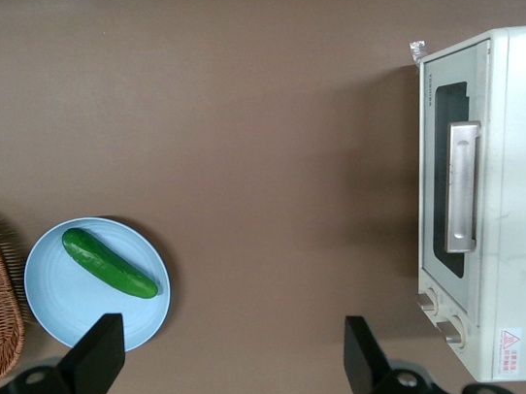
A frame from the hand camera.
Which way, left or right, should a helper shove the silver bar handle, as seen by the camera, so the gap between it and the gripper grows?
Right

After mirroring the image left-to-right, on which side of the gripper, right or left, would the silver bar handle sit?
Left

